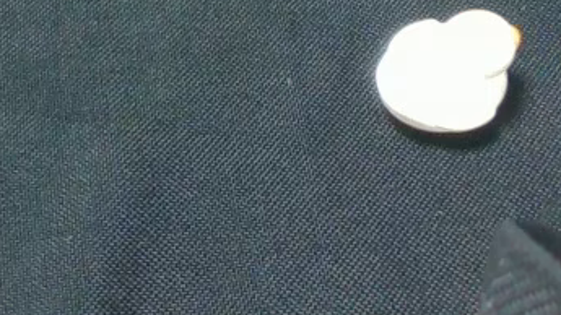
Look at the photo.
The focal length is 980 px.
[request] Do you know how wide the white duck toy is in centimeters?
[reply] 4.3 centimeters
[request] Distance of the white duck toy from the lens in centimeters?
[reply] 35.6 centimeters
